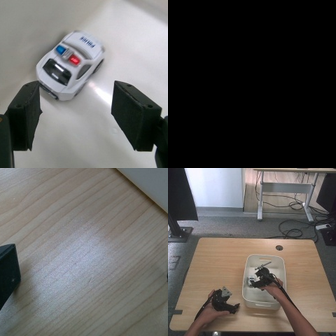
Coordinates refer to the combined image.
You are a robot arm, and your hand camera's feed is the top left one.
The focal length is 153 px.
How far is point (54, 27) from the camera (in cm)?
12.9
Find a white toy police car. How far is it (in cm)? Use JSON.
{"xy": [71, 68], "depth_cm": 11.9}
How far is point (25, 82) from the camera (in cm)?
14.6
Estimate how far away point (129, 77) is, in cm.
14.2
